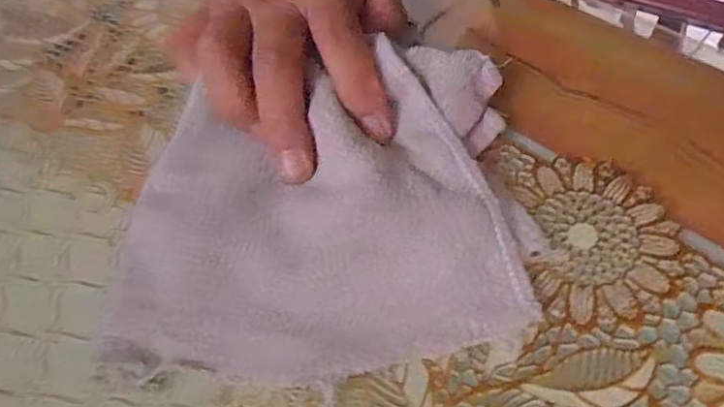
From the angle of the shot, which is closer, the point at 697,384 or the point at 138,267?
the point at 697,384

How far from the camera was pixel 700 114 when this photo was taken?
0.34 metres

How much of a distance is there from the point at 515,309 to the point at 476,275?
19mm

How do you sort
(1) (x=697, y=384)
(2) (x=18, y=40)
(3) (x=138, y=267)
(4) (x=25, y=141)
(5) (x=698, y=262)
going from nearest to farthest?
(1) (x=697, y=384)
(5) (x=698, y=262)
(3) (x=138, y=267)
(4) (x=25, y=141)
(2) (x=18, y=40)

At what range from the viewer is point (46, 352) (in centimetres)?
23.7

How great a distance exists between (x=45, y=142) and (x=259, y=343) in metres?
0.17

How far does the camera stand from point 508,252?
0.702 feet

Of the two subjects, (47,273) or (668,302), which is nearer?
(668,302)

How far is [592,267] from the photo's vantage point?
0.701ft

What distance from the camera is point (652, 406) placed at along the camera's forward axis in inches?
7.23

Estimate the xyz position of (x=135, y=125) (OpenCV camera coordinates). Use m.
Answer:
(-0.112, -0.040, 0.302)

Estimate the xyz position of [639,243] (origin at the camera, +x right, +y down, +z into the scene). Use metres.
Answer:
(0.111, 0.016, 0.215)

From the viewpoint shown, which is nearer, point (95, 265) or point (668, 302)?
point (668, 302)

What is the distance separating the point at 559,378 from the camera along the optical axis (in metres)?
0.20

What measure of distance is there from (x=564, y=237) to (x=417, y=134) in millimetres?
75

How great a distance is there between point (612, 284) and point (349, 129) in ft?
0.40

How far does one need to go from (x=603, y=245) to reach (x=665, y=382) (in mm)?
55

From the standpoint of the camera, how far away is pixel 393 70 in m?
0.25

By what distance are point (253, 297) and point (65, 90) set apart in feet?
0.61

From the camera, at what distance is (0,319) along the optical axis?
25.0 centimetres

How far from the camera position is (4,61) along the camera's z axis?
349 millimetres

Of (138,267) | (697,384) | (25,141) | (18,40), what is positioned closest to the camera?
(697,384)

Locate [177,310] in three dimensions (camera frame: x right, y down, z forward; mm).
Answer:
(-66, 39, 224)
